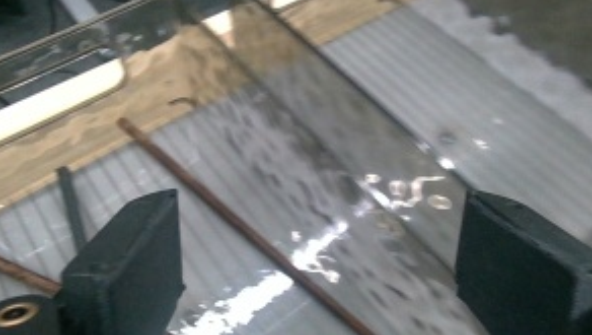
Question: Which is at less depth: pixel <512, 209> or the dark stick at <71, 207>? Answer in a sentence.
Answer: In the comparison between pixel <512, 209> and the dark stick at <71, 207>, the closer to the camera is pixel <512, 209>.

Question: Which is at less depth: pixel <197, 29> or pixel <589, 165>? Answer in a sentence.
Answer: In the comparison between pixel <197, 29> and pixel <589, 165>, the closer to the camera is pixel <197, 29>.

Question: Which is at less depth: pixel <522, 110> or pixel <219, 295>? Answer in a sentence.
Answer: In the comparison between pixel <522, 110> and pixel <219, 295>, the closer to the camera is pixel <219, 295>.

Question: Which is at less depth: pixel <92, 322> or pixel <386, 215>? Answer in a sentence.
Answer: In the comparison between pixel <92, 322> and pixel <386, 215>, the closer to the camera is pixel <92, 322>.

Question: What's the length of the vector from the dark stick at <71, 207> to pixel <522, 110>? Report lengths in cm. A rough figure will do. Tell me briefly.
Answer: Straight-line distance, the dark stick at <71, 207> to pixel <522, 110>: 28 centimeters.

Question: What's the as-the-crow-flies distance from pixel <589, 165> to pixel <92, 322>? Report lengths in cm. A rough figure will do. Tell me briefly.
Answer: The Euclidean distance from pixel <589, 165> to pixel <92, 322> measures 29 centimeters.

